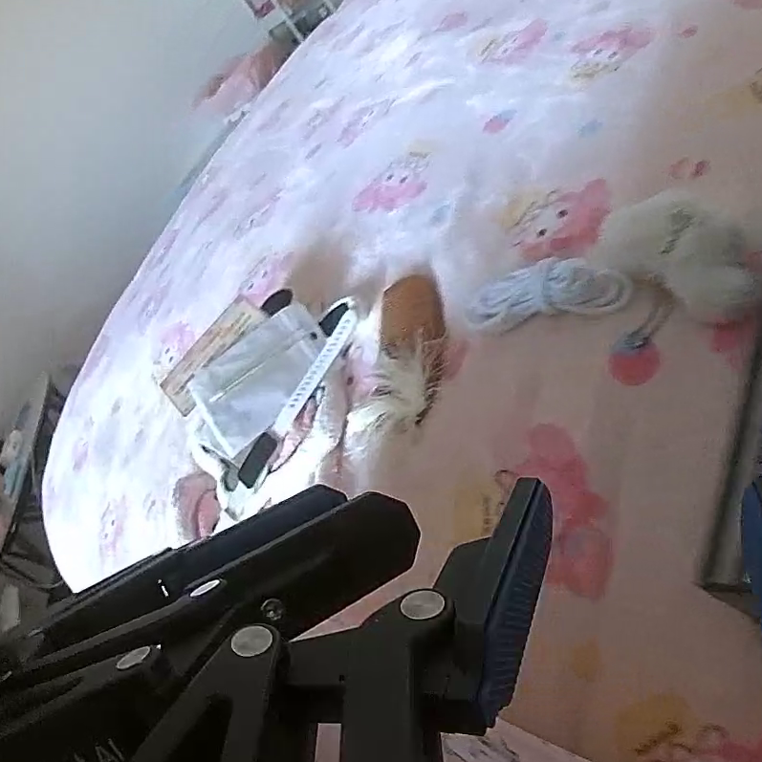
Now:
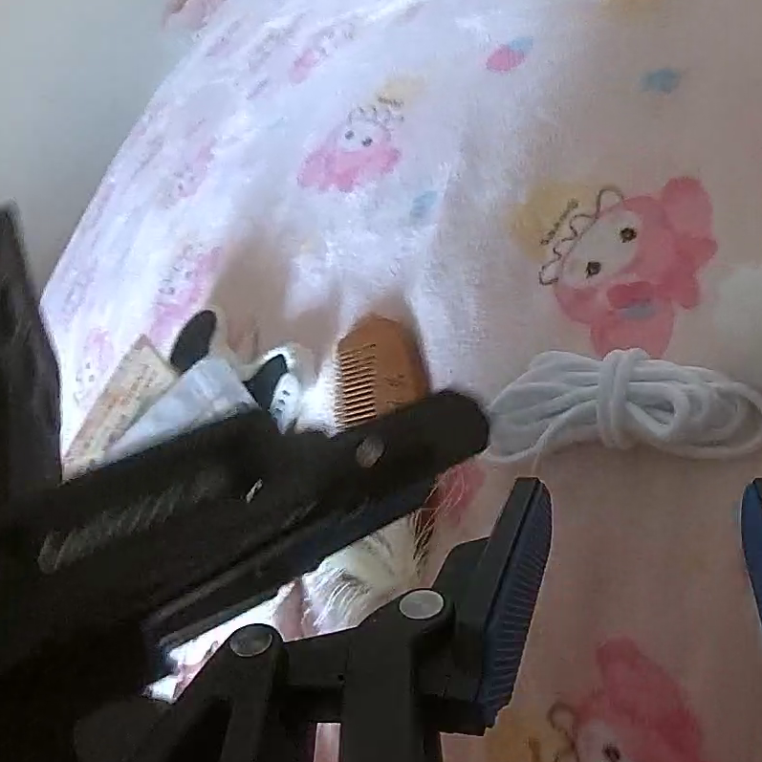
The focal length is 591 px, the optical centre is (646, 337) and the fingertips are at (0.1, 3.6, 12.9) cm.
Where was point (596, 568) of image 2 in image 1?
[529, 383]
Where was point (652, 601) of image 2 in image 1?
[562, 397]
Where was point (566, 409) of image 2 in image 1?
[513, 295]
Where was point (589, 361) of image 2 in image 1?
[528, 270]
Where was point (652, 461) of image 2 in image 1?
[567, 320]
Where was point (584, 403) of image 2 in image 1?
[523, 290]
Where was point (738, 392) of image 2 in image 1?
[613, 275]
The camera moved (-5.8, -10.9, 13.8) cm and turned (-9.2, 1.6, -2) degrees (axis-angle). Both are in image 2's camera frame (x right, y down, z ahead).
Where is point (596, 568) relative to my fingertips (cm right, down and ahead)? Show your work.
Same point in image 1: (529, 383)
Lens distortion: small
Without the rotation = (529, 383) rotated by (9.2, -1.6, 2) degrees = (512, 283)
Shift in y = 283 - 568 = -285 px
Pixels from centre = 283 - 337 = -54 px
Depth = (focal length * move down - pixels from centre * move ahead) / shift = (591 * (-10.9) - (-54) * 13.8) / (-285) = (-6441.9 - (-745.2)) / (-285) = -5696.7 / (-285) = 20.0 cm
Right of the camera ~ -1.8 cm
Down from the camera ~ 8.3 cm
From the fingertips = (right, down, depth) - fingertips = (-1.8, 8.3, 20.0) - (0.1, 3.6, 12.9) = (-1.9, 4.7, 7.1) cm
Would the fingertips close on that exact spot? no
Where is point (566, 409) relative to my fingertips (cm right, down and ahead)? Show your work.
Same point in image 1: (513, 295)
Lens distortion: small
Without the rotation = (513, 295) rotated by (9.2, -1.6, 2) degrees = (495, 192)
Shift in y = 192 - 409 = -217 px
Pixels from centre = 192 - 337 = -145 px
Depth = (focal length * move down - pixels from centre * move ahead) / shift = (591 * (-10.9) - (-145) * 13.8) / (-217) = (-6441.9 - (-2001)) / (-217) = -4440.9 / (-217) = 20.5 cm
Right of the camera = (x - centre x) * depth / focal length = (566 - 646) * 20.5 / 591 = -2.8 cm
Down from the camera = (y - centre y) * depth / focal length = (409 - 337) * 20.5 / 591 = 2.5 cm
From the fingertips = (right, down, depth) - fingertips = (-2.8, 2.5, 20.5) - (0.1, 3.6, 12.9) = (-2.9, -1.1, 7.6) cm
Would the fingertips close on that exact spot? no
